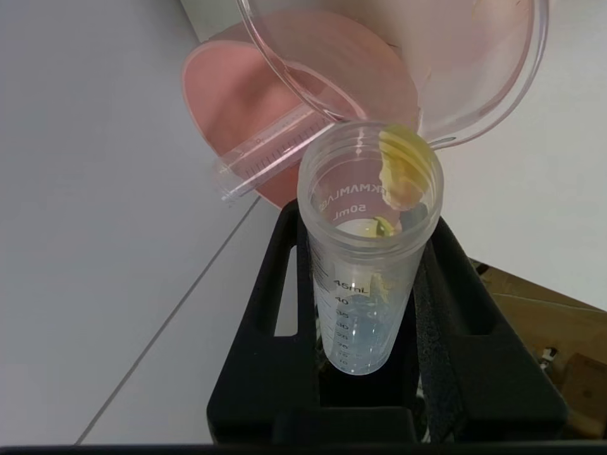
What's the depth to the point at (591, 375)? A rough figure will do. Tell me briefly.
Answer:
I'd say 77 inches.
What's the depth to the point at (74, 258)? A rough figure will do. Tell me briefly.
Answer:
I'd say 12 inches.
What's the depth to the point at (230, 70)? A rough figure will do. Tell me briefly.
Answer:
I'd say 10 inches.
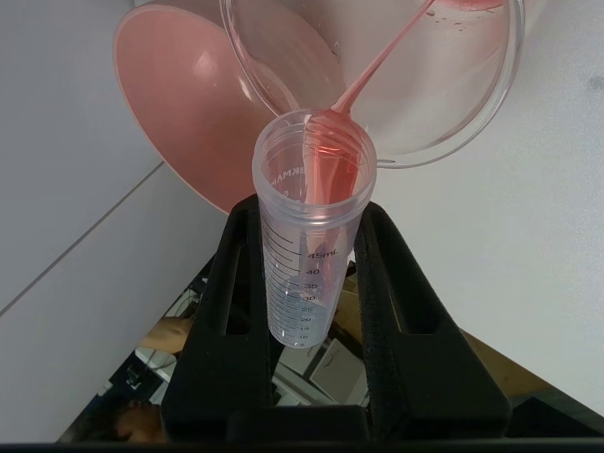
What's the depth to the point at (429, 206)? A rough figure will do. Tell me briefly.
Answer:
I'd say 11 inches.
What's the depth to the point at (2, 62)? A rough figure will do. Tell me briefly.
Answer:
I'd say 9 inches.
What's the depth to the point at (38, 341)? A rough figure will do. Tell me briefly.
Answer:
I'd say 16 inches.
